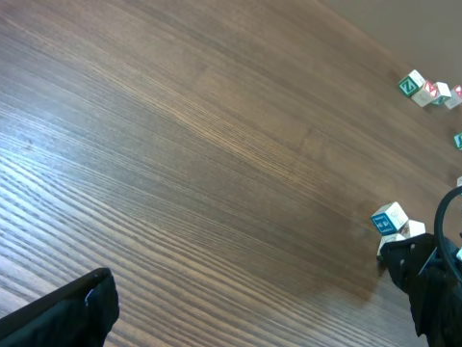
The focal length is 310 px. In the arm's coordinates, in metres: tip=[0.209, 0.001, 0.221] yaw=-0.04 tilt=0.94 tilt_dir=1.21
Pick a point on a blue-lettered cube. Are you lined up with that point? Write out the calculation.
Blue-lettered cube: at (389, 218)
Spot straight below the gripper: (169, 301)
Error right in the picture ≈ 0.259 m
Error up in the picture ≈ 0.104 m
Picture right, in the arm's axes = (cos(yaw), sin(yaw)) = (cos(-0.04), sin(-0.04)) = (0.999, -0.040)
Picture up, in the arm's axes = (-sin(yaw), cos(yaw)) = (0.040, 0.999)
Move = error right × picture right + error up × picture up = 0.259 × (0.999, -0.040) + 0.104 × (0.040, 0.999) = (0.263, 0.094) m
New position = tip + move = (0.209, 0.001) + (0.263, 0.094) = (0.472, 0.095) m
Distance to move = √(0.263² + 0.094²) = 0.279 m
Lined up (within 0.02 m)? 0.279 ≥ 0.02, so no
